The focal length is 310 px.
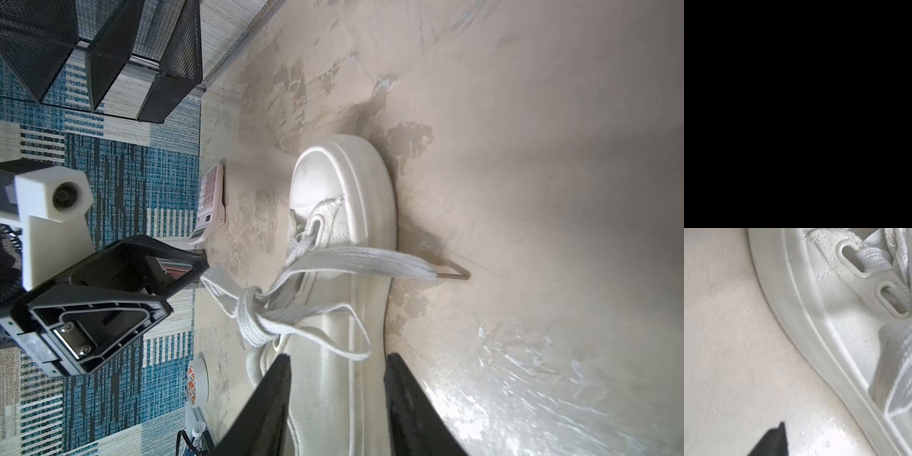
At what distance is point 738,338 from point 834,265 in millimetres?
68

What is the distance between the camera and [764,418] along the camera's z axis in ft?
0.67

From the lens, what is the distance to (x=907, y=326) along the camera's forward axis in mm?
143

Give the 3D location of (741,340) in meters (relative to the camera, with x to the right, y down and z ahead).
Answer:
(-0.030, -0.003, 0.195)

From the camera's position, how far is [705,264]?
0.18m

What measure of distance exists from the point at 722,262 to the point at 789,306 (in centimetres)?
4.4

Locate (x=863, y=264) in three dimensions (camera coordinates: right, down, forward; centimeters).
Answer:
(3.5, -4.0, 16.6)

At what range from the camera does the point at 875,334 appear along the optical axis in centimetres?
18.2

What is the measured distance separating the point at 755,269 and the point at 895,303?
0.09 metres

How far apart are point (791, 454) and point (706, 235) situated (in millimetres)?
132

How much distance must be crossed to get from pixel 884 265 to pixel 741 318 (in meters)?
0.09

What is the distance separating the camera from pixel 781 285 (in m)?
0.18

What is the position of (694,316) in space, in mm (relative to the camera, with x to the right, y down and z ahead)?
(-52, -15, 183)

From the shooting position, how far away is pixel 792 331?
198mm

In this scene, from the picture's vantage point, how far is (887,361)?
0.14 m

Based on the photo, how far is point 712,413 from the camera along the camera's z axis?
0.19 meters

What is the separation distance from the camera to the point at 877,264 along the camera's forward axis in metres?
0.16
